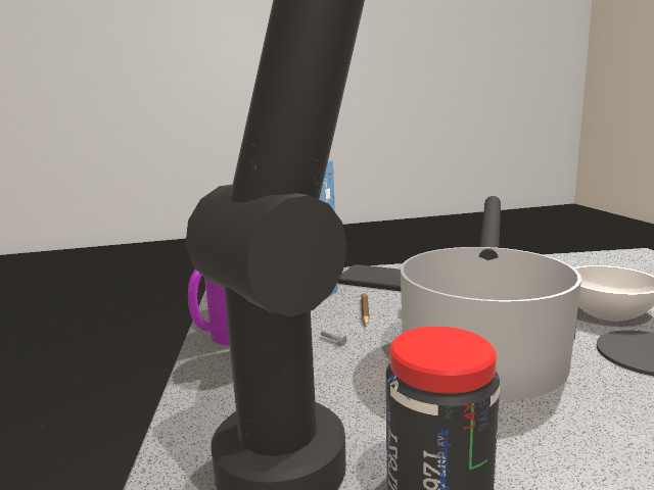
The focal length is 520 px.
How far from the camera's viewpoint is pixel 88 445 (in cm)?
147.0

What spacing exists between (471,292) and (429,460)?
322 mm

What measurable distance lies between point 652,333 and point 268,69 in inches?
20.06

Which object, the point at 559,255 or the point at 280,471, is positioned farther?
the point at 559,255

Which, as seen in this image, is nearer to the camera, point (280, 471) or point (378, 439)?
point (280, 471)

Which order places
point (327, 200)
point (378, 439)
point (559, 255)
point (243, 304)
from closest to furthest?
point (243, 304) → point (378, 439) → point (327, 200) → point (559, 255)

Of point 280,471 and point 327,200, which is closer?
point 280,471

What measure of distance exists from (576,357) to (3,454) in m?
1.554

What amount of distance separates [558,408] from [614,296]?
19.7cm

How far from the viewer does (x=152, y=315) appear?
2.383m

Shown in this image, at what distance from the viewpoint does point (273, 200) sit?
29.6cm

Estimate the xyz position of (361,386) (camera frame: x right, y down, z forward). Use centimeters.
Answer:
(3.3, 13.5, 49.1)

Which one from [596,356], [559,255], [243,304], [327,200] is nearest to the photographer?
[243,304]

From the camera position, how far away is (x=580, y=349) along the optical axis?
0.544 meters

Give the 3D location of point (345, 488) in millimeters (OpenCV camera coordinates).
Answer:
(13, 171, 362)

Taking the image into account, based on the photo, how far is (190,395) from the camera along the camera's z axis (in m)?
0.487

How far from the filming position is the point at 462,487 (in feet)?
1.027

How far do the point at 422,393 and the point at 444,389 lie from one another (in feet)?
0.045

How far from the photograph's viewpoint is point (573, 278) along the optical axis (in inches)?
19.69

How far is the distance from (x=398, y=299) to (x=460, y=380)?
40.6 cm

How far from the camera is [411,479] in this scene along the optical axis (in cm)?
32.1

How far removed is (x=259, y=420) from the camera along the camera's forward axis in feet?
1.113

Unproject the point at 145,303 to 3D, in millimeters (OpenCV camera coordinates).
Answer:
(-892, 289, 2538)
